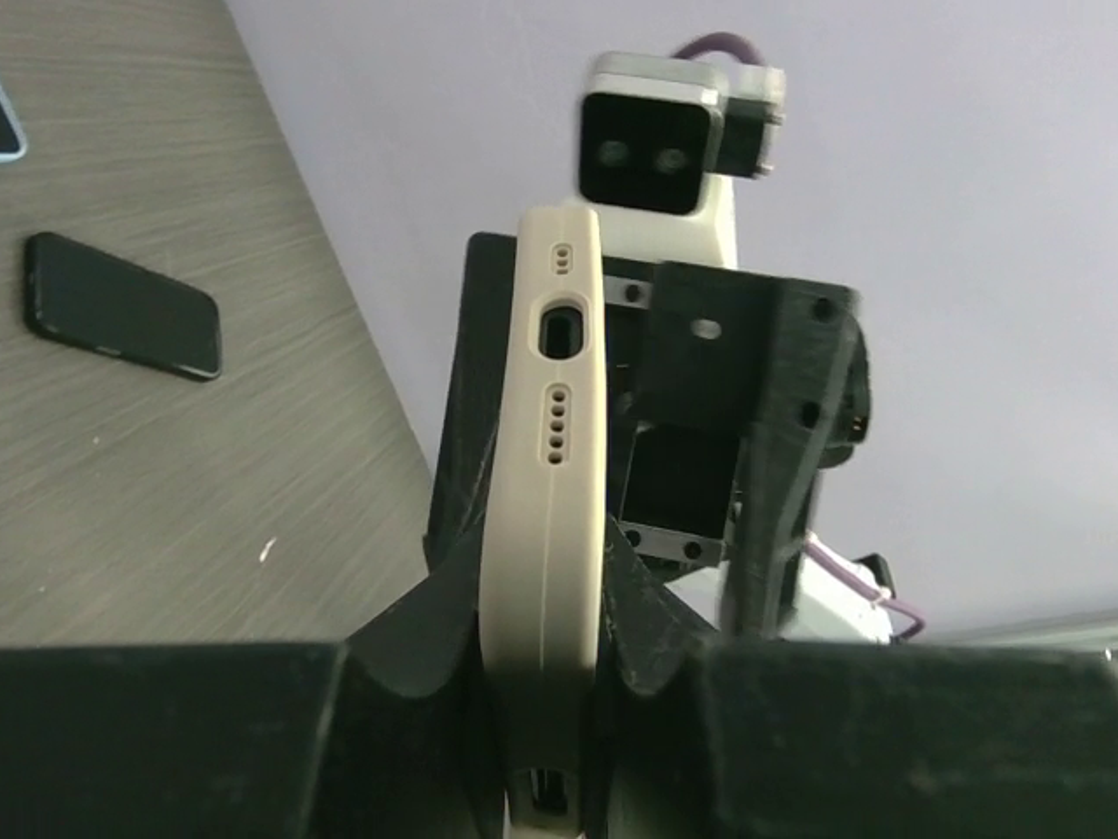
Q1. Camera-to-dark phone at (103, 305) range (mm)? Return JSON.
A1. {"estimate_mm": 523}

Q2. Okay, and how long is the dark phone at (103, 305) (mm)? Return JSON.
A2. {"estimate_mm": 147}

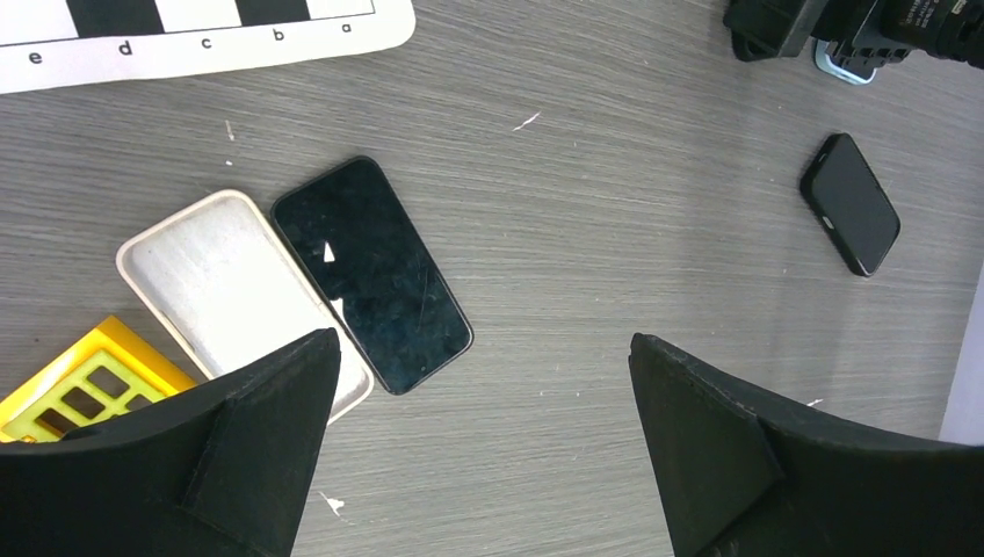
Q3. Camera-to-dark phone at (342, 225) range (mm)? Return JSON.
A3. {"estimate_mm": 305}

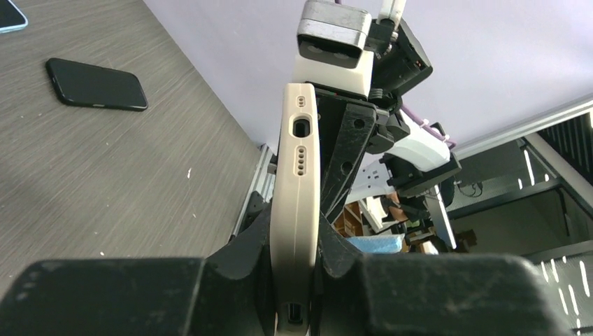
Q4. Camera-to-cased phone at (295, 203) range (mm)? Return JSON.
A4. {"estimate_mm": 85}

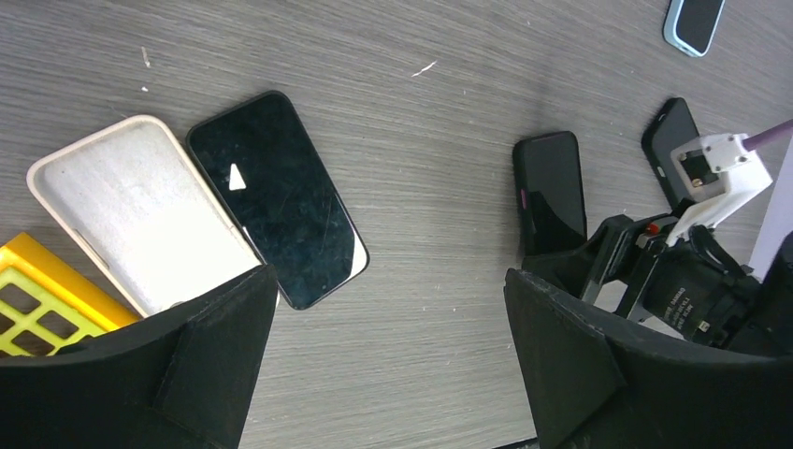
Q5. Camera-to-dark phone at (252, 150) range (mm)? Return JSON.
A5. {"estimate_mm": 263}

